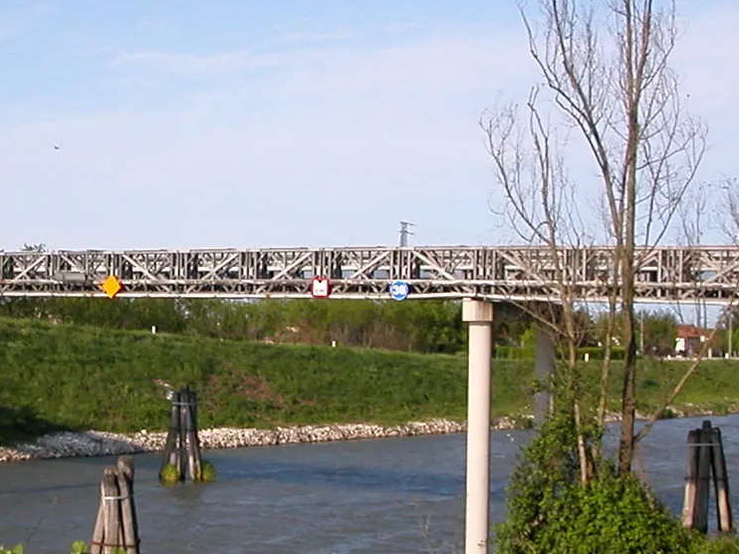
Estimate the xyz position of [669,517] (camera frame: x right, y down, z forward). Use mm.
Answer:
(2842, 2300, 14121)

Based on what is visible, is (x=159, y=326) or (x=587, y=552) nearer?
(x=587, y=552)

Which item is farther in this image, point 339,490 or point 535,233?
point 339,490

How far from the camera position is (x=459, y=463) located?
41349 millimetres

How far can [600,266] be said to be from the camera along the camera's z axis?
660 inches

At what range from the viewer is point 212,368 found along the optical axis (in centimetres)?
5591

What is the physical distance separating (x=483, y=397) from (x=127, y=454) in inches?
957

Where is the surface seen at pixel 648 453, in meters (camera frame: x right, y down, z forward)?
(7.59, 4.86, 40.59)

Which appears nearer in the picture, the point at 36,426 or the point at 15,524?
the point at 15,524

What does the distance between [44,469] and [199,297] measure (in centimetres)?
1244

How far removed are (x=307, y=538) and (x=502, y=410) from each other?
3172 cm

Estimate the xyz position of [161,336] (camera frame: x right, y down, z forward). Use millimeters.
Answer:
(-8608, 2455, 59602)

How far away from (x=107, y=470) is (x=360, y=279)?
36.4 feet

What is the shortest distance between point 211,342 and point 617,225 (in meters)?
46.0

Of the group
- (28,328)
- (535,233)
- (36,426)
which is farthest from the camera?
(28,328)

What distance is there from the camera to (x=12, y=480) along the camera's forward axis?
34.9m

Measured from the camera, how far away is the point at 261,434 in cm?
4871

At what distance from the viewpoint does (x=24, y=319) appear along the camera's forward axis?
59.0 m

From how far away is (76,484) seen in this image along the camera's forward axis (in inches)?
1356

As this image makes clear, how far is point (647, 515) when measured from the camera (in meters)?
13.2

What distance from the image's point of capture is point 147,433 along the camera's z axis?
154ft

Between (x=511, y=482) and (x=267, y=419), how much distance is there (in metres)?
36.7

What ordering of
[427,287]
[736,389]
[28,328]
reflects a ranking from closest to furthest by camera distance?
[427,287], [28,328], [736,389]
